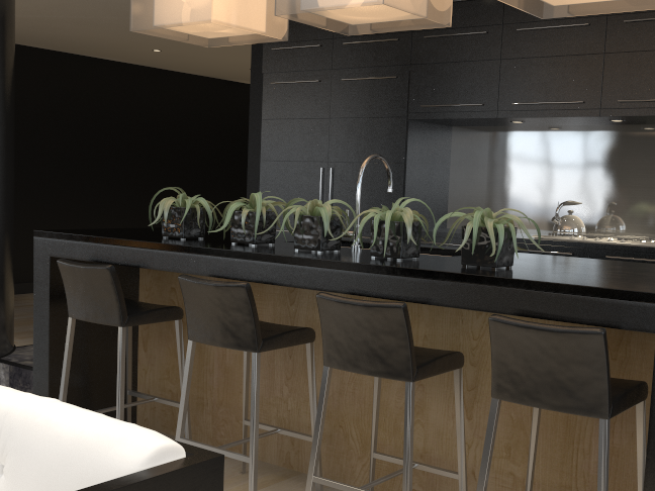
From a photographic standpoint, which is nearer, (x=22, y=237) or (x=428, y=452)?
(x=428, y=452)

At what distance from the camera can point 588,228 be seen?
6595 millimetres

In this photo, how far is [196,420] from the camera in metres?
4.53

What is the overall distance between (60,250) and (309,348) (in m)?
1.35

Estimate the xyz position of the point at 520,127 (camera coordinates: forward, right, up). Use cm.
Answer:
(689, 147, 89)

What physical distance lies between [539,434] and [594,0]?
166 centimetres

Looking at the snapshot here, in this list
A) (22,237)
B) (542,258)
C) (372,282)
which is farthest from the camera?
(22,237)

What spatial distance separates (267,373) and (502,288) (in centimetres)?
167

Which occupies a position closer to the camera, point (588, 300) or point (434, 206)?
point (588, 300)

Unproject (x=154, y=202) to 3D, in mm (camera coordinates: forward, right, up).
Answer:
(11420, -2225, 549)

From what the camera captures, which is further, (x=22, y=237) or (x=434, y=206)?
(x=22, y=237)

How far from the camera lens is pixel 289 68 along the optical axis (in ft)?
24.0

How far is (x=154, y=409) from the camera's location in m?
4.72

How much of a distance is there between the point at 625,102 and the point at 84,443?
15.5 ft

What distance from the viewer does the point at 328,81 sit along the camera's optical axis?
7.09 m

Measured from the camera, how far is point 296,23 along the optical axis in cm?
725

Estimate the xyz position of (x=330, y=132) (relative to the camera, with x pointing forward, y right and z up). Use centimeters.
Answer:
(709, 2, 89)

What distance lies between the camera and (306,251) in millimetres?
3683

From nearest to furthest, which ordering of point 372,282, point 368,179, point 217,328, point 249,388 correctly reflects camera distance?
point 372,282 < point 217,328 < point 249,388 < point 368,179

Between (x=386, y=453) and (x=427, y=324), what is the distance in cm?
61

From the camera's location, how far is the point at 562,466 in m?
3.39

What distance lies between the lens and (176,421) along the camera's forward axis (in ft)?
15.2

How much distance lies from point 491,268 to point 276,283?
826 mm
